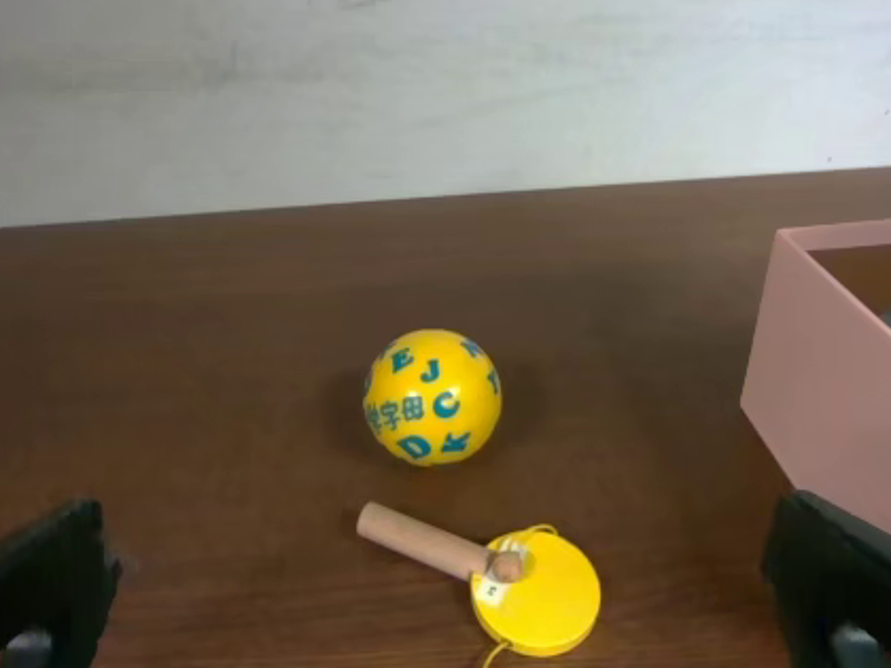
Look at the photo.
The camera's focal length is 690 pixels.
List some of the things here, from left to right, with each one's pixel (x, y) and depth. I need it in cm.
1. yellow ball: [431, 397], 31.9 cm
2. yellow rattle drum: [533, 590], 26.3 cm

